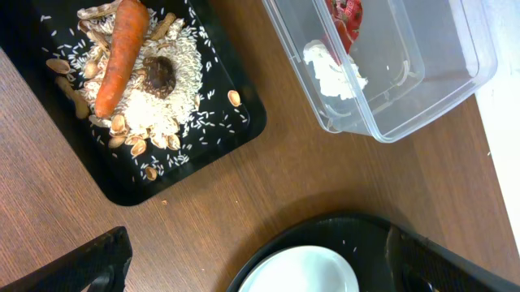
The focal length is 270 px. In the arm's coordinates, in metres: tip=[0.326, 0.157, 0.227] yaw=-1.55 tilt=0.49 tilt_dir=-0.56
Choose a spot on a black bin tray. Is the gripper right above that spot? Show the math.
Black bin tray: at (138, 186)
Spot straight below the gripper: (206, 165)
Offset right in the picture: about -0.075 m
Offset up in the picture: about -0.025 m
Picture right, in the arm's axes = (cos(yaw), sin(yaw)) = (cos(-1.55), sin(-1.55)) = (0.021, -1.000)
Picture up, in the arm's axes = (-sin(yaw), cos(yaw)) = (1.000, 0.021)
Move = offset right * picture right + offset up * picture up = -0.075 * (0.021, -1.000) + (-0.025) * (1.000, 0.021) = (-0.027, 0.074) m
Target = tip + move = (0.326, 0.157) + (-0.027, 0.074) = (0.299, 0.231) m
Length of the move = sqrt((-0.027)^2 + 0.074^2) = 0.079 m
Lined up (within 0.02 m)? 0.079 >= 0.02, so no
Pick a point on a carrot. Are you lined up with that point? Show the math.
Carrot: at (118, 53)
Spot straight below the gripper: (206, 165)
Offset right in the picture: about -0.088 m
Offset up in the picture: about 0.115 m
Picture right, in the arm's axes = (cos(yaw), sin(yaw)) = (cos(-1.55), sin(-1.55)) = (0.021, -1.000)
Picture up, in the arm's axes = (-sin(yaw), cos(yaw)) = (1.000, 0.021)
Move = offset right * picture right + offset up * picture up = -0.088 * (0.021, -1.000) + 0.115 * (1.000, 0.021) = (0.113, 0.090) m
Target = tip + move = (0.326, 0.157) + (0.113, 0.090) = (0.439, 0.247) m
Length of the move = sqrt(0.113^2 + 0.090^2) = 0.144 m
Lined up (within 0.02 m)? 0.144 >= 0.02, so no
